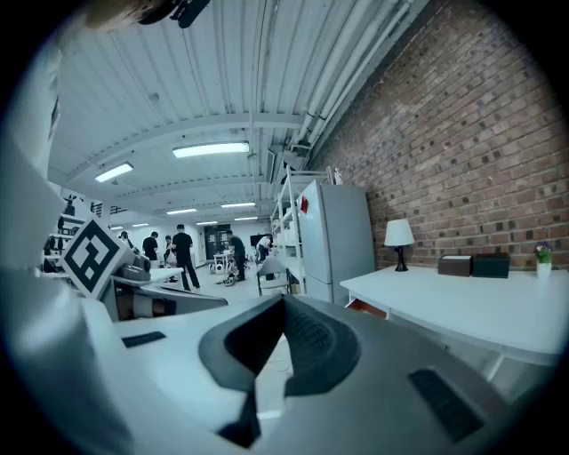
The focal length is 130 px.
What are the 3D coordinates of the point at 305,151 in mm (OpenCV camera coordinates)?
(339, -1363, 2187)

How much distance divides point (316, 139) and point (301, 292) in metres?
2.147

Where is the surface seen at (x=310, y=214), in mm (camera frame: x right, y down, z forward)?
(219, -121, 1186)

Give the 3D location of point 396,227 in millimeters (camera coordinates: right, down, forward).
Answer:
(754, -1, 765)

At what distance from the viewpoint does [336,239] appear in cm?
103.7

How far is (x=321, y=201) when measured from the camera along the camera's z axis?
3.423 feet

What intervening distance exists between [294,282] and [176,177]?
375.2cm

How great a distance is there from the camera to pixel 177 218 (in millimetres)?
4160

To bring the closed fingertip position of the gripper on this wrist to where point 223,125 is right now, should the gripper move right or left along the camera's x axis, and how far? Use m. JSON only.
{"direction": "left", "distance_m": 0.885}

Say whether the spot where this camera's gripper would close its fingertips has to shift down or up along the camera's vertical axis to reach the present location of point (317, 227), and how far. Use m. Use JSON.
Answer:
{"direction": "up", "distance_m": 0.062}

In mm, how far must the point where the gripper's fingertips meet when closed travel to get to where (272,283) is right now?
2029

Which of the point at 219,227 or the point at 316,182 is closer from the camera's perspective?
the point at 316,182

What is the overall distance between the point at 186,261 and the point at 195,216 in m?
1.878

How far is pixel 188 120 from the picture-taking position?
4.619 ft

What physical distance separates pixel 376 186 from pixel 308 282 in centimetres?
117.5

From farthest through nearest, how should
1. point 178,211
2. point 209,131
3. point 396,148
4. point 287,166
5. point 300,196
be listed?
point 178,211 > point 209,131 > point 287,166 > point 300,196 > point 396,148

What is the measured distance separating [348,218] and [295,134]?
164.9cm

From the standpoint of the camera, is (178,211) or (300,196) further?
(178,211)

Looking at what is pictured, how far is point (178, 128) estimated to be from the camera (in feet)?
4.499

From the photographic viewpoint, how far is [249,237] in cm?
432.1

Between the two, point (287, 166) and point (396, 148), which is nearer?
point (396, 148)

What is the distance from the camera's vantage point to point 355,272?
1.047 meters

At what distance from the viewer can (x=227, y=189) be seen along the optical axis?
379.2 cm

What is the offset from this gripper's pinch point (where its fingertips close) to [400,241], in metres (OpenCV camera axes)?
(0.761, 0.034, 0.623)

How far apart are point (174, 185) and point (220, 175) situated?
4.601 ft

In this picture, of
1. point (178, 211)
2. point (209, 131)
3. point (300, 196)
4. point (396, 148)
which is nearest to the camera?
point (396, 148)

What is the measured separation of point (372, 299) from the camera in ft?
1.755
